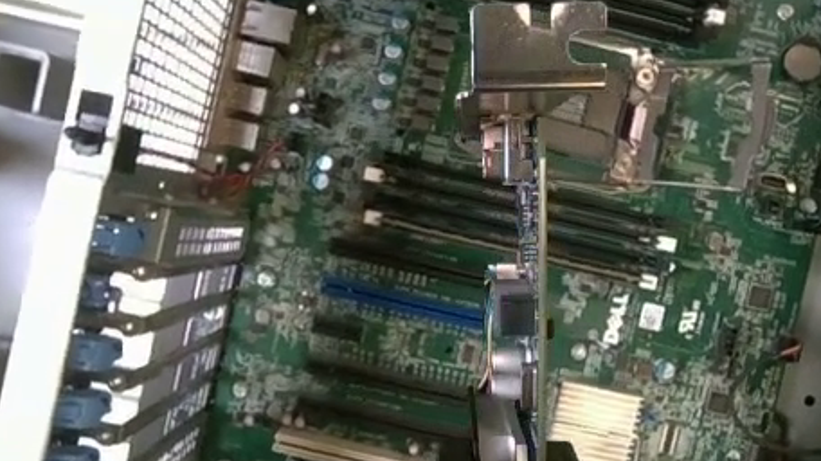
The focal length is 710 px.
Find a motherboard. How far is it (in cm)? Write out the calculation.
Location: (679, 253)
Edge pixels: (253, 181), (803, 284)
Size in the image = √((803 − 253)² + (284 − 181)²) = 560 px
Actual size ≈ 28.6 cm
Distance = focal length × actual size ÷ size in the image = 710 × 28.6 ÷ 560 = 36.3 cm
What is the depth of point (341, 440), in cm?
36.2
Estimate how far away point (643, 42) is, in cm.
35.8
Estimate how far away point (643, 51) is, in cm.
35.5
